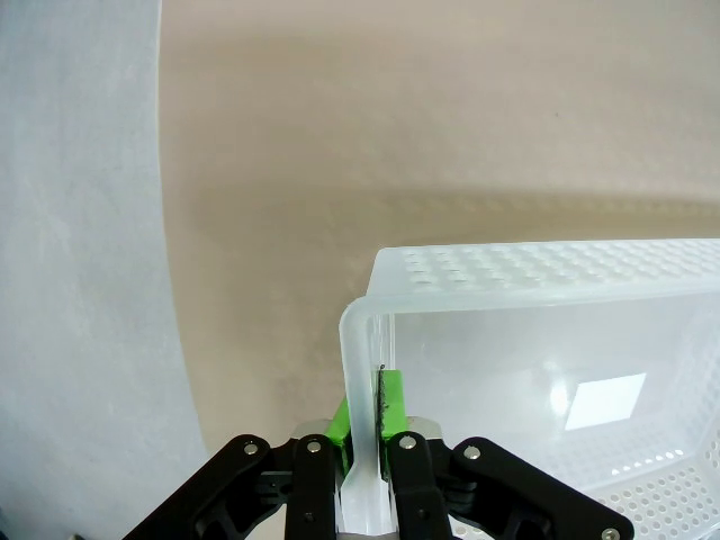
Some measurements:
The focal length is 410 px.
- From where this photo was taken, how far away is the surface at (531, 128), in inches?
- It's 6.0 inches away.
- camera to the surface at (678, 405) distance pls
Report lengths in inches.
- The surface at (678, 405) sits about 8.3 inches away.
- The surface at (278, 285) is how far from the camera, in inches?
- Around 7.2 inches.
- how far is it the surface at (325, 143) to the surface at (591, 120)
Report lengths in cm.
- Close to 11.5 centimetres.
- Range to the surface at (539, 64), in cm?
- The surface at (539, 64) sits about 14.0 centimetres away.
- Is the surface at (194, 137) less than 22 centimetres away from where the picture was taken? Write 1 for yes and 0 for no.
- 1
